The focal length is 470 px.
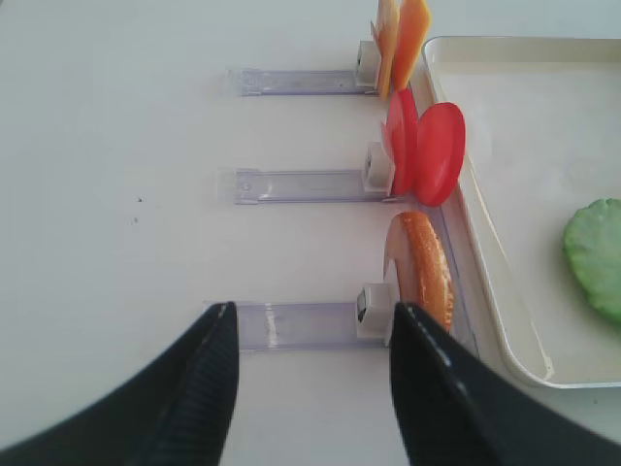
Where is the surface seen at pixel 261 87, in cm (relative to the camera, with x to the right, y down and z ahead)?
(-5.0, -12.5, 47.9)

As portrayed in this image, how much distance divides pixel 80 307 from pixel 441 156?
0.274 m

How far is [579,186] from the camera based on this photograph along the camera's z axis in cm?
41.1

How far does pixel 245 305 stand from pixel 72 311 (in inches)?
4.68

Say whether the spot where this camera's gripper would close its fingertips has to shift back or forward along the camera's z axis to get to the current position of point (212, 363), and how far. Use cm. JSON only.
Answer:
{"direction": "back", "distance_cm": 2.8}

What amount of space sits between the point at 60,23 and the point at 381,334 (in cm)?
48.8

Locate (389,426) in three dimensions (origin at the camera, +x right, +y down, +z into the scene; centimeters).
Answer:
(4.8, 13.1, 29.2)

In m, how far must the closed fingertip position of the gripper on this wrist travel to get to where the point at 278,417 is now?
0.200

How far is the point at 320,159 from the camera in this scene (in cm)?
42.3

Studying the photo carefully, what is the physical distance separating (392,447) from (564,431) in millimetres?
246

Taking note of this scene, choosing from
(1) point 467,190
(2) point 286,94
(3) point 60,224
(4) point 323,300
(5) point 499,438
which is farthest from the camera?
(2) point 286,94

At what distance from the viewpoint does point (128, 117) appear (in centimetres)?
44.7

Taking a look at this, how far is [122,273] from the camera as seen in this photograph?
35.1 cm

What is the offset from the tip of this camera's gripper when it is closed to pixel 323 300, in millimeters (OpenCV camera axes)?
(8, 36, 220)

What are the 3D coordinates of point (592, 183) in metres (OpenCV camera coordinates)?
(0.242, -0.024, 0.413)

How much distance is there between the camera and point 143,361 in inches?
12.31

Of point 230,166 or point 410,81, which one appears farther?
point 410,81

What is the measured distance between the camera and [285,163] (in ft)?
1.378

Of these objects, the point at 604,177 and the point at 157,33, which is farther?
the point at 157,33

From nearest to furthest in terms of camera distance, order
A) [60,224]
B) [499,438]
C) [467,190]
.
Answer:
[499,438] → [60,224] → [467,190]

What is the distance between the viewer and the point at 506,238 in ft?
1.244

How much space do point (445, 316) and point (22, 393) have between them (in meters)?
0.262

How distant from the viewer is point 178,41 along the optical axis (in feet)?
1.712

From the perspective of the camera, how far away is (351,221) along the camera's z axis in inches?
15.13

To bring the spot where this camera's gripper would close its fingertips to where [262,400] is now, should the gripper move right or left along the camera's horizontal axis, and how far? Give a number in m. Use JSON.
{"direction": "left", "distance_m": 0.032}

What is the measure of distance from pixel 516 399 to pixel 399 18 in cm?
39.5
